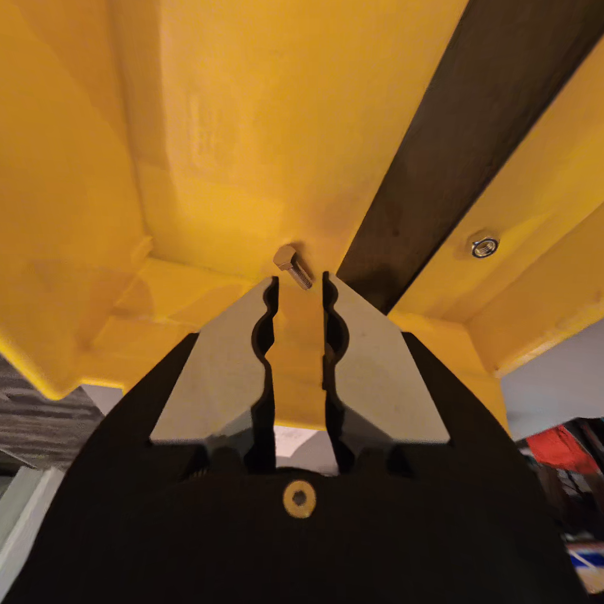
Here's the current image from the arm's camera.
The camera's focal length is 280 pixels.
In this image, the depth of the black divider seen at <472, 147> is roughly 8.8 centimeters.
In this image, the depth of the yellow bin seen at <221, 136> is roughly 14.2 centimeters.
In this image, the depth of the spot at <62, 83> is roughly 9.8 centimeters.
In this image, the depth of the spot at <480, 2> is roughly 9.8 centimeters.
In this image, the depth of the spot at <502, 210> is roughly 16.7 centimeters.
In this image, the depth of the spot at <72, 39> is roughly 9.8 centimeters.
